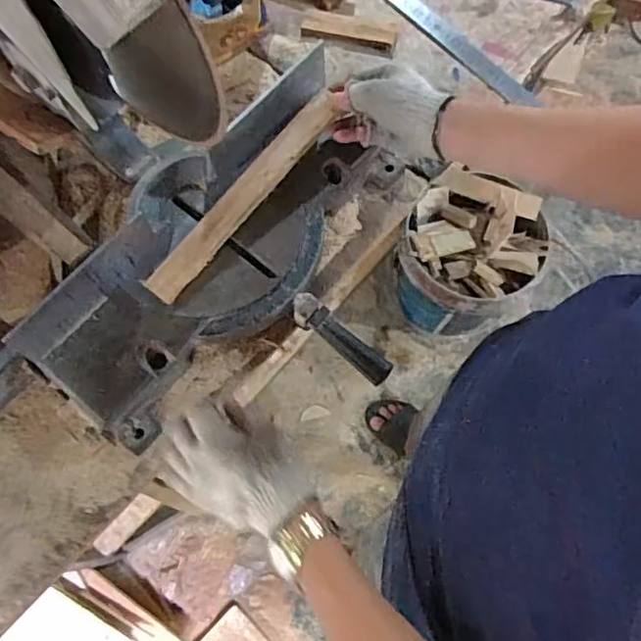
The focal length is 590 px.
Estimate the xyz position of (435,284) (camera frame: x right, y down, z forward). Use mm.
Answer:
(220, -68, 1133)

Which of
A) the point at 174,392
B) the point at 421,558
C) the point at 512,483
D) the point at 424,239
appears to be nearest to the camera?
the point at 512,483

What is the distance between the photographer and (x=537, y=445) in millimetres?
349

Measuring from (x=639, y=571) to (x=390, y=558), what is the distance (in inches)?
12.07

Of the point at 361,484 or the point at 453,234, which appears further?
the point at 361,484

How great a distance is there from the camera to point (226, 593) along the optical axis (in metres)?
1.218

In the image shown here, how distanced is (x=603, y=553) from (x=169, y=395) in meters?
0.456

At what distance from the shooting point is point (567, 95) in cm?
152.7

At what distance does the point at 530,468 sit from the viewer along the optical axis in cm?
34.9

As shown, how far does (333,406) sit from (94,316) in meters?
0.823

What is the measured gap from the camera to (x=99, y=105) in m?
0.543

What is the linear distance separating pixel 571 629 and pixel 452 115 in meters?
0.416

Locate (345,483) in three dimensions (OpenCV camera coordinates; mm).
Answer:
(55, 357, 1299)

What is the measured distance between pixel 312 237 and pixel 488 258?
2.028ft

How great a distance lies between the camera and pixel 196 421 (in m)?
0.511

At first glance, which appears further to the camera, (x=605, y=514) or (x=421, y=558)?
(x=421, y=558)

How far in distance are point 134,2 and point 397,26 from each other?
547 mm

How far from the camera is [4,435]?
0.614 m

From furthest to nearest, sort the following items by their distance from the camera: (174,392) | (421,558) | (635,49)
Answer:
(635,49)
(174,392)
(421,558)

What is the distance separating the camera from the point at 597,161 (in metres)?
0.468

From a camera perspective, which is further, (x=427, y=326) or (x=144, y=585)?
(x=427, y=326)

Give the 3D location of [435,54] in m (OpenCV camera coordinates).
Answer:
(0.146, -0.338, 0.754)

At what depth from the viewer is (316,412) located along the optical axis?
53.15 inches
